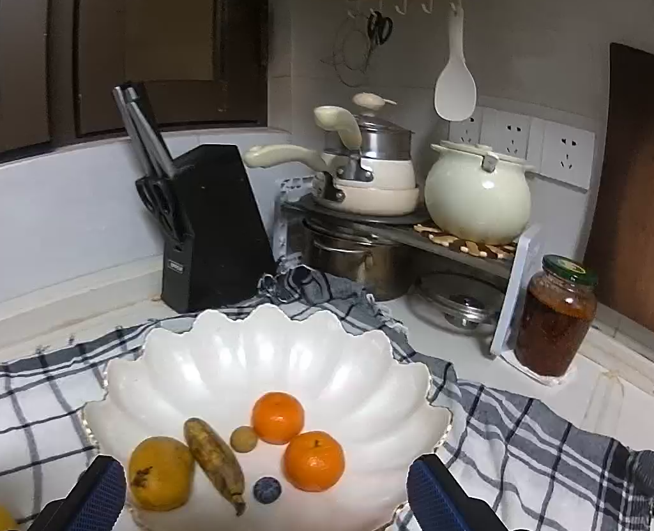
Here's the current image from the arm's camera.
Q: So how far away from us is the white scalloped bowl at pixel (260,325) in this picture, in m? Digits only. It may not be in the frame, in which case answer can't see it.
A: 0.404
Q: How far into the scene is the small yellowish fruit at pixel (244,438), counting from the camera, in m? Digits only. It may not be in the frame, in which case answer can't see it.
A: 0.291
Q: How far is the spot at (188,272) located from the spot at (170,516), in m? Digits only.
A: 0.340
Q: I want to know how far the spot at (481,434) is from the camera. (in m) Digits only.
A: 0.348
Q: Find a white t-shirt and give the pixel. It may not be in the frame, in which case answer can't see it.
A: can't see it
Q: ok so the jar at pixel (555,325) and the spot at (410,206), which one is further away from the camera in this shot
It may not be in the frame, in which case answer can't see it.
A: spot at (410,206)
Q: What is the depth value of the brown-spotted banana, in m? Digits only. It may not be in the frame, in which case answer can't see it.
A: 0.249
